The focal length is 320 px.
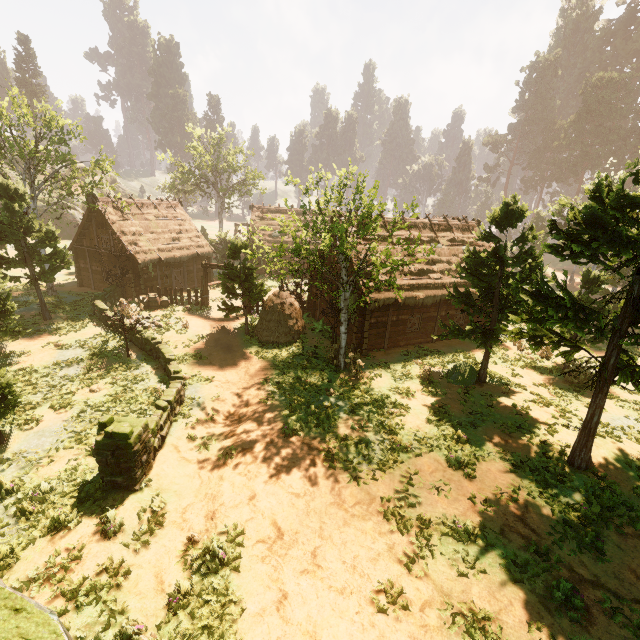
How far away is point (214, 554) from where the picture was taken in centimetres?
809

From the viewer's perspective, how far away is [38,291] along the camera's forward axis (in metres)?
20.8

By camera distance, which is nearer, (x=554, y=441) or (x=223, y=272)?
(x=554, y=441)

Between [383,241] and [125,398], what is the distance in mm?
16655

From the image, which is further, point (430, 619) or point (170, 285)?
point (170, 285)

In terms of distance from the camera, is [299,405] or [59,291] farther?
[59,291]

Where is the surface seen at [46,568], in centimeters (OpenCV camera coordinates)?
(-637, 578, 745)

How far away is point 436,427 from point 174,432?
10.5 meters

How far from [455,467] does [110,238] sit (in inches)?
1139

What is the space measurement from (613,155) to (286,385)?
68.4 m

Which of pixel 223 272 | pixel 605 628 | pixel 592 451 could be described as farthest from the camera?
pixel 223 272

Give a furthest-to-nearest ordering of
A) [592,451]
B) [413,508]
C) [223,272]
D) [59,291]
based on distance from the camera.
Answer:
[59,291], [223,272], [592,451], [413,508]

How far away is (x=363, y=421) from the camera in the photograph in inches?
534

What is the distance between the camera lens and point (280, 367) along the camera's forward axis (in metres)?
17.6

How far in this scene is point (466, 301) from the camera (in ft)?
51.0

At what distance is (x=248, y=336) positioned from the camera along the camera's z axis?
21.1 meters

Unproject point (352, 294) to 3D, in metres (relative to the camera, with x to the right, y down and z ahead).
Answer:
(1.99, -1.56, 19.56)

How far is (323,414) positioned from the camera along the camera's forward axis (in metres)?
14.0

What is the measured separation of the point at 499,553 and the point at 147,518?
9575 millimetres

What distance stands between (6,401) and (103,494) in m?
4.98

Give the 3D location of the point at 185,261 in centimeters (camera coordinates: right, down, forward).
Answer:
(-1239, -539, 2948)

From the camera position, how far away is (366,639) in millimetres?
6559

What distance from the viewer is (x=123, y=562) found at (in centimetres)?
795
